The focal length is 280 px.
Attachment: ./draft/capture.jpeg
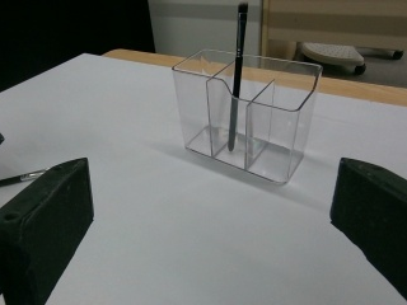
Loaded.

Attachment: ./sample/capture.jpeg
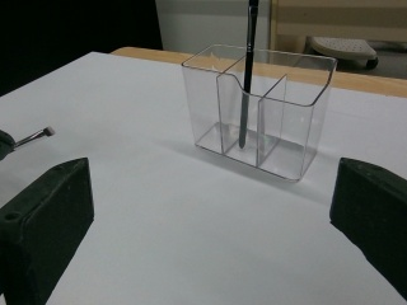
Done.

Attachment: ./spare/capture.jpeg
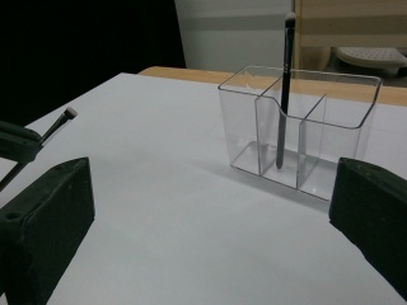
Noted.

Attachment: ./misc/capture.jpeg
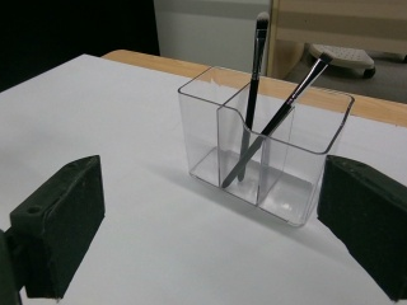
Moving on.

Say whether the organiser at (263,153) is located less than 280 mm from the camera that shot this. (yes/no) Yes
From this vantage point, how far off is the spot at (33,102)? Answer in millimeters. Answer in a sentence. The camera is 452 mm from the spot at (33,102).
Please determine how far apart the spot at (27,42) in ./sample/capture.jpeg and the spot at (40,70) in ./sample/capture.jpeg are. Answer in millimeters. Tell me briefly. ~135 mm
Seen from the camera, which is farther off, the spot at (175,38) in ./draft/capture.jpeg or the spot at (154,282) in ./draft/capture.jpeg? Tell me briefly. Looks like the spot at (175,38) in ./draft/capture.jpeg.
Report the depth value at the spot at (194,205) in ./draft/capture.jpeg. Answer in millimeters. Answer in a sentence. It's about 265 mm away.
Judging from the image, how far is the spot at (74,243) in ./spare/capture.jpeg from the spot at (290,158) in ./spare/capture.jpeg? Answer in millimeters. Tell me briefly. Around 221 mm.
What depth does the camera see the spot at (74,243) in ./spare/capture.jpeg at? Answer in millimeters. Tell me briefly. Approximately 77 mm.
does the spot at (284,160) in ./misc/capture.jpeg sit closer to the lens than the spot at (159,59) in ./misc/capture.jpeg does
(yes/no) Yes
